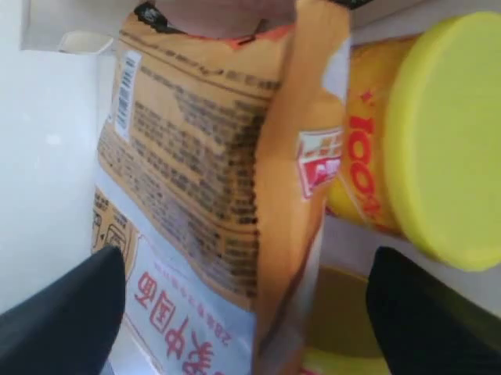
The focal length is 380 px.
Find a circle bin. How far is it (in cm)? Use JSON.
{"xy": [418, 179], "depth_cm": 9.6}
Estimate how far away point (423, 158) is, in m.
0.096
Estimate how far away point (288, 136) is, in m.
0.093
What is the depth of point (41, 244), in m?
0.794
